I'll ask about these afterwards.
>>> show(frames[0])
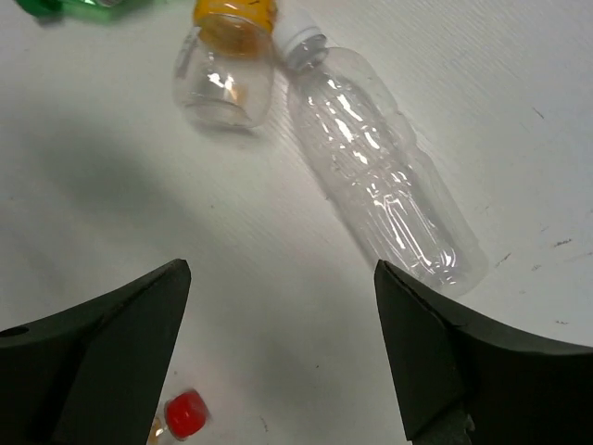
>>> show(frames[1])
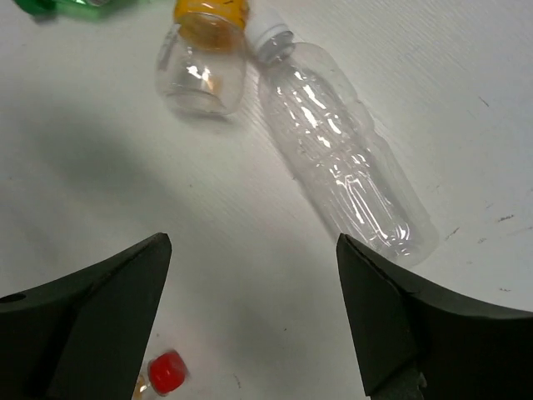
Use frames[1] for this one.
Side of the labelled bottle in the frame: right.
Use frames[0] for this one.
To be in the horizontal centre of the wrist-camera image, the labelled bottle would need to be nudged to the left.
